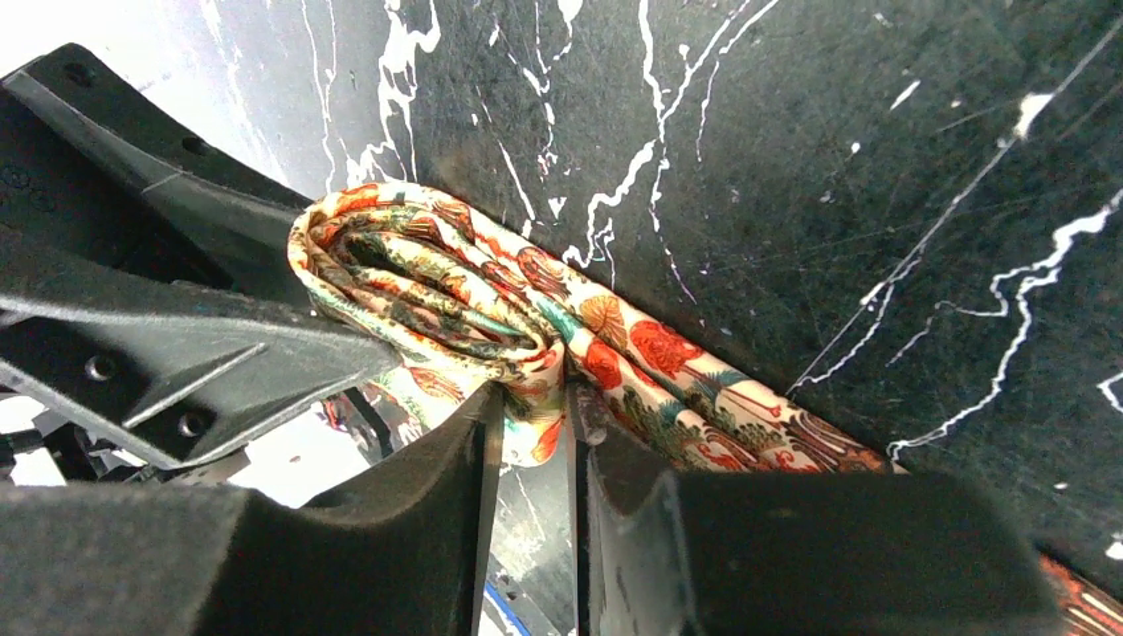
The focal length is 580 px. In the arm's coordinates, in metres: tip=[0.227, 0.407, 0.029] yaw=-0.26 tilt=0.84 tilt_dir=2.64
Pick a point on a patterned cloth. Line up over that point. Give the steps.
Patterned cloth: at (411, 268)
Going straight down, the gripper lands at: (532, 391)
Gap right in the image ~ -0.045 m
Gap up in the image ~ 0.018 m
Image right, in the arm's axes = (cos(yaw), sin(yaw)) = (cos(-0.26), sin(-0.26)) = (0.966, -0.257)
Image up, in the arm's axes = (-sin(yaw), cos(yaw)) = (0.257, 0.966)
Move = gap right * image right + gap up * image up = -0.045 * (0.966, -0.257) + 0.018 * (0.257, 0.966) = (-0.039, 0.029) m
New position = tip + move = (0.227, 0.407) + (-0.039, 0.029) = (0.188, 0.436) m
Distance to move = sqrt((-0.039)**2 + 0.029**2) = 0.049 m
Lined up to begin with (within 0.02 m)? 0.049 >= 0.02, so no
